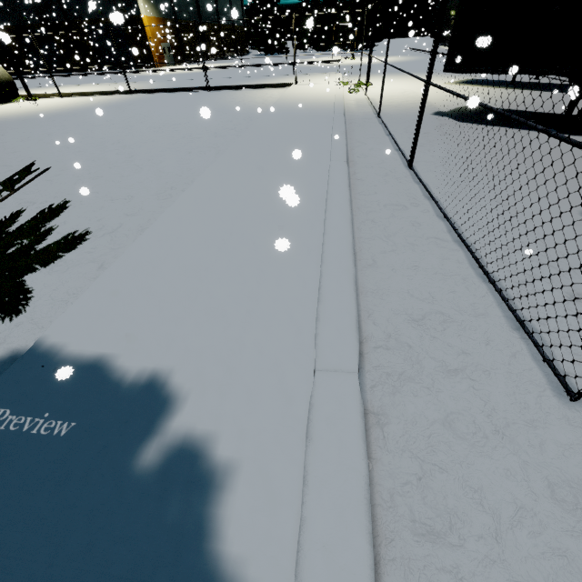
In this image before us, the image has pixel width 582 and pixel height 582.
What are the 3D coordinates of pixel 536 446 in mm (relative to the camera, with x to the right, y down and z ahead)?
(1592, 1013, 1891)

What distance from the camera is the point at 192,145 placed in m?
8.15

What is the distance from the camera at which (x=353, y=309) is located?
2668mm

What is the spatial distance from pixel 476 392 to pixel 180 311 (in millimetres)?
2603

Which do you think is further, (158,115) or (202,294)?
(158,115)

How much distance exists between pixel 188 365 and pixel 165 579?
1244 millimetres

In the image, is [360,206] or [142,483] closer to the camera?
[142,483]

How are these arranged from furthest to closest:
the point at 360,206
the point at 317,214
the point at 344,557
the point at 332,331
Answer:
1. the point at 360,206
2. the point at 317,214
3. the point at 332,331
4. the point at 344,557

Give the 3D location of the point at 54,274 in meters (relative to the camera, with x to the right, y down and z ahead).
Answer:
(-2.99, -0.21, 3.67)

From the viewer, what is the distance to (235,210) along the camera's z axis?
445 cm

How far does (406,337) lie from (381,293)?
62 cm

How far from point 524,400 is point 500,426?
0.32m

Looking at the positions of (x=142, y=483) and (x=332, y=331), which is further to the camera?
(x=332, y=331)

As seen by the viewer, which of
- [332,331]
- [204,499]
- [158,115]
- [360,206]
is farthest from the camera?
[158,115]

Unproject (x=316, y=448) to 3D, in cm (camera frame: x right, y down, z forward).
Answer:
(15, 97, 178)

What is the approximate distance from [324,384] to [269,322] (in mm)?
795

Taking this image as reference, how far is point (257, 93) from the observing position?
1577cm

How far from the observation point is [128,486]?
67.0 inches

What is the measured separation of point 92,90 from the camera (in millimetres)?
19672

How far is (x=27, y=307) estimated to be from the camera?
3.19m

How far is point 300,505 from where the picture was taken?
62.8 inches

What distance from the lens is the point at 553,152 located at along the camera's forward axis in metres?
6.58

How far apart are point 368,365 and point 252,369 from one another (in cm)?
96
